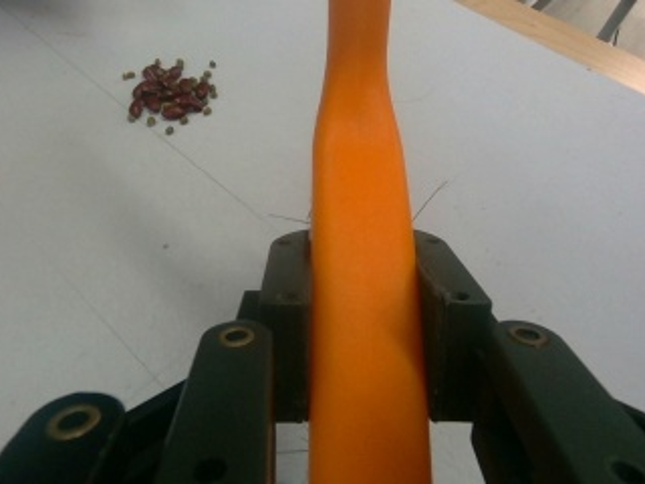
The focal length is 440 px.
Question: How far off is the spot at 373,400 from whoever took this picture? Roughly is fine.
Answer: About 8 cm.

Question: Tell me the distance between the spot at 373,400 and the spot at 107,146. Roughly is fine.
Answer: About 24 cm.

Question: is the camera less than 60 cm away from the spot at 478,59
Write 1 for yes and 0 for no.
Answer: 1

